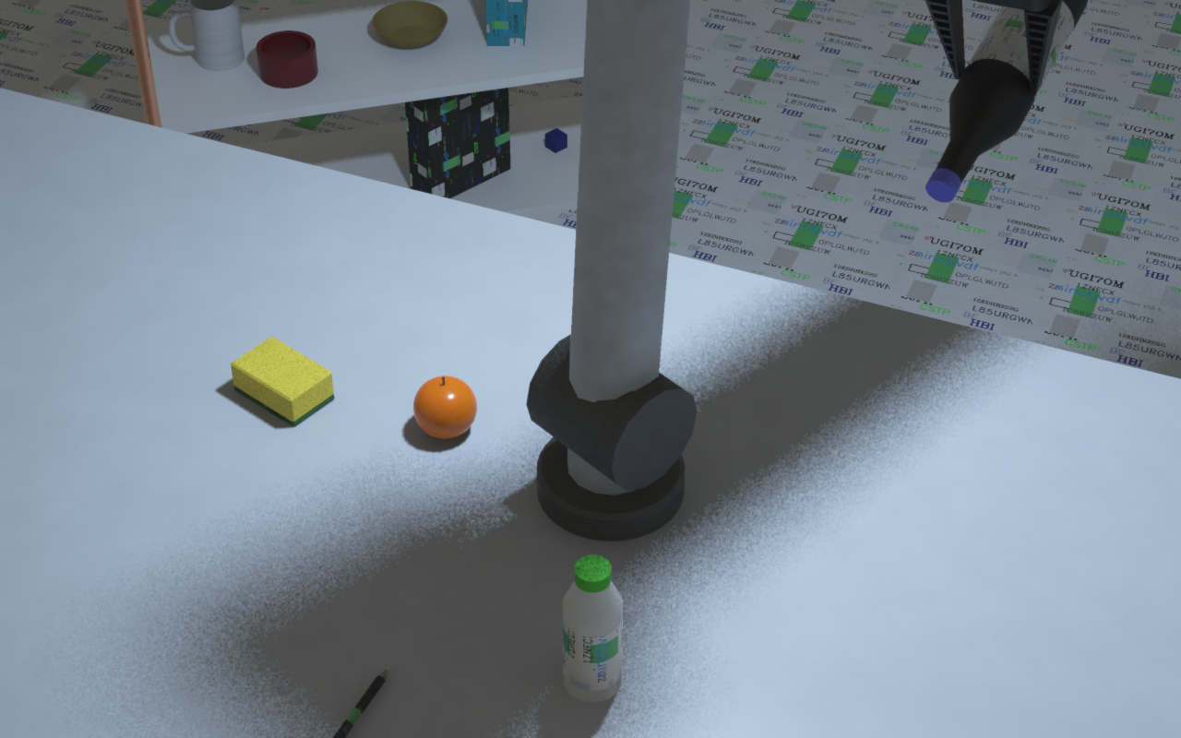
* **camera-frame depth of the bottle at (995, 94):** 195cm.
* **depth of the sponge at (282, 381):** 193cm.
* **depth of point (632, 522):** 180cm.
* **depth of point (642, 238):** 164cm.
